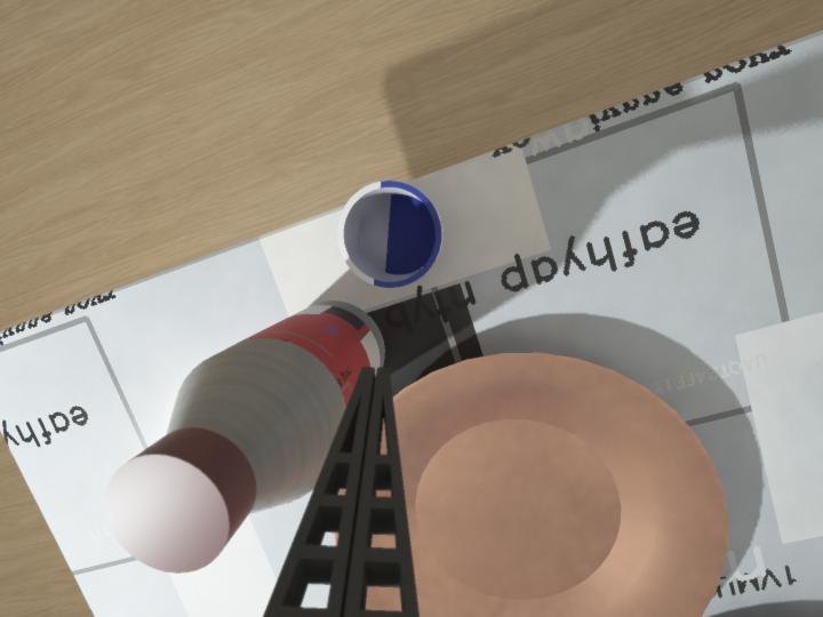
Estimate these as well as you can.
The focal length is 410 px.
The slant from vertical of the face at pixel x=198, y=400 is 28 degrees.
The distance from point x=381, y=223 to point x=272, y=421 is 119 mm.
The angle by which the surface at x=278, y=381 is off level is 62 degrees.
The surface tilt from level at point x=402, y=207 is 0 degrees.
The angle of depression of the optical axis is 78 degrees.
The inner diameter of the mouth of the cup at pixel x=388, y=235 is 40 mm.
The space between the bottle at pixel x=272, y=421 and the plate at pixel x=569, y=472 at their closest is 9 mm.
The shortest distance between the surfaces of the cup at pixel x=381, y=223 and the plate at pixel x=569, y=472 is 44 mm.
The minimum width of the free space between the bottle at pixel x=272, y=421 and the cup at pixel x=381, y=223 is 21 mm.
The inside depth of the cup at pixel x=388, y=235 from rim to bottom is 30 mm.
